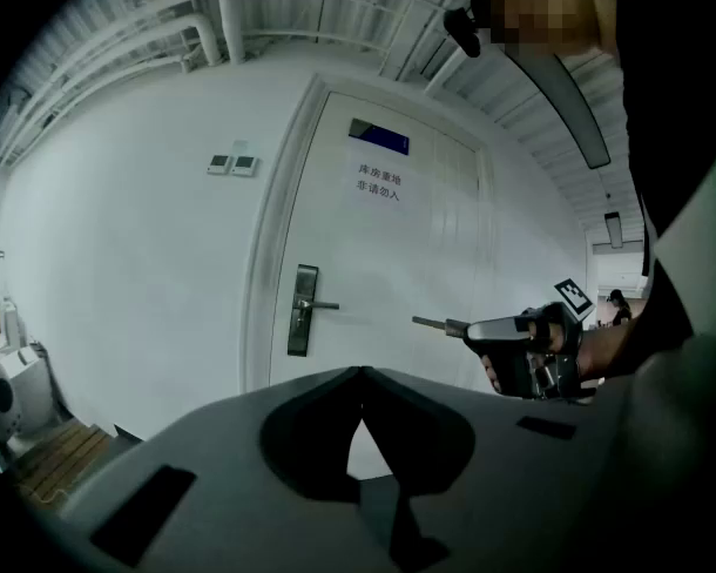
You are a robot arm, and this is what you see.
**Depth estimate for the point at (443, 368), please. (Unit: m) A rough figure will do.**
0.76 m

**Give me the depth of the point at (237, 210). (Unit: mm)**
535 mm

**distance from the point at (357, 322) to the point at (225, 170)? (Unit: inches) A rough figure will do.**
31 in

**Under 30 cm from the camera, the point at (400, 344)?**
no

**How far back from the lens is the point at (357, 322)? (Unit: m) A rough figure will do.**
0.66 m

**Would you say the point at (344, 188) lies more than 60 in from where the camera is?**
no

